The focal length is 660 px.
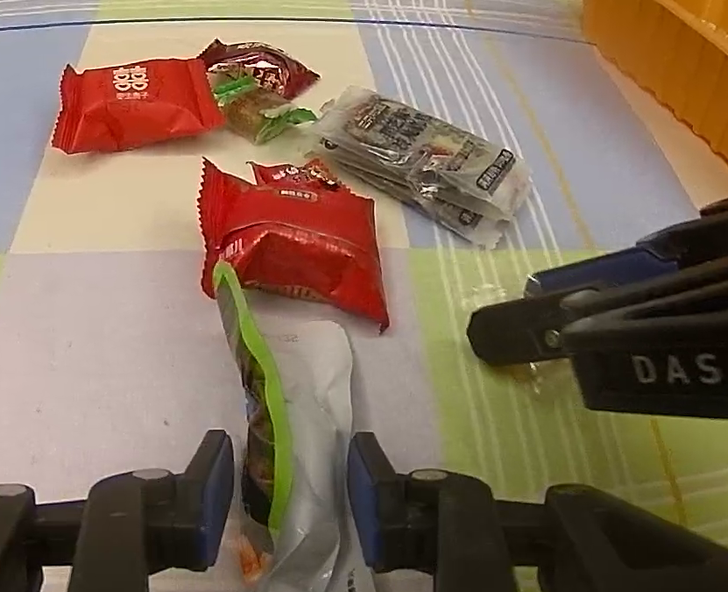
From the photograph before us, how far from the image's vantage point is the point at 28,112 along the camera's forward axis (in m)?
0.26

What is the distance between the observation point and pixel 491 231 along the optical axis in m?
0.25

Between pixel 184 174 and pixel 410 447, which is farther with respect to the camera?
pixel 184 174

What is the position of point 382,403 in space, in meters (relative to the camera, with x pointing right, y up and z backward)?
(0.006, -0.032, -0.196)

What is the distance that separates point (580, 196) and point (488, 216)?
0.06m

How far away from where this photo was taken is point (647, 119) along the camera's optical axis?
325 millimetres

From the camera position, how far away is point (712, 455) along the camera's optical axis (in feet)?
0.65

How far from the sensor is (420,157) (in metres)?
0.24

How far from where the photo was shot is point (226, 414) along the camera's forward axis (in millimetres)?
185

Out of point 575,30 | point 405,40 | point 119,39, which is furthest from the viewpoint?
point 575,30

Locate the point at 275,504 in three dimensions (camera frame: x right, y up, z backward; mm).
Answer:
(-18, -44, -131)

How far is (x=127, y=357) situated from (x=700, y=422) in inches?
7.64

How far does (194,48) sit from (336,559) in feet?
0.86

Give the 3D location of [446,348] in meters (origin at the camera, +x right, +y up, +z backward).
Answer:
(0.027, -0.017, -0.212)

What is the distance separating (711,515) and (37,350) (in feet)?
0.73

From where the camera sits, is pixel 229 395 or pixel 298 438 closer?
pixel 298 438

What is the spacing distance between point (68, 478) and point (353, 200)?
0.413 feet

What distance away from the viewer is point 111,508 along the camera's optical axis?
0.09m

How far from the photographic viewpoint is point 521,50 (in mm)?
349

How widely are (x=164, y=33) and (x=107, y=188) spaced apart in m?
0.12

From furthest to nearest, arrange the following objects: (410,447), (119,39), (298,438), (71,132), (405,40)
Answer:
(405,40) > (119,39) > (71,132) > (410,447) > (298,438)

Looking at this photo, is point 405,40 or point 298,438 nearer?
point 298,438

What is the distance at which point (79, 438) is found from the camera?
0.17 meters
